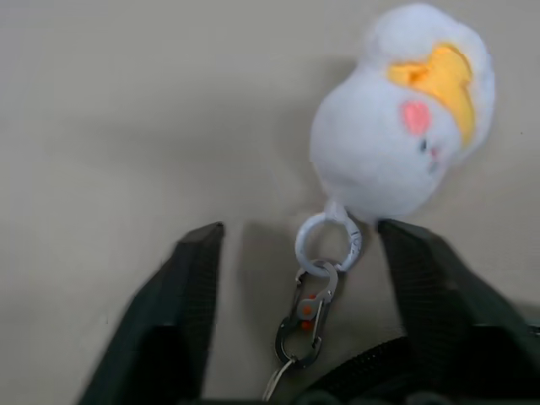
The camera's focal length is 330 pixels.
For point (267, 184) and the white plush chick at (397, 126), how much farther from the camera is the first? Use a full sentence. The difference in camera distance, point (267, 184) minus the white plush chick at (397, 126), is 0.034 m.
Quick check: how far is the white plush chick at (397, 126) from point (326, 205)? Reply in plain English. Straight-line distance, the white plush chick at (397, 126) to point (326, 205): 0.036 m.
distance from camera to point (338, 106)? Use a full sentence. Point (338, 106) is at a depth of 0.091 m.
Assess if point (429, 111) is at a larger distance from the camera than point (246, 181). Nope.
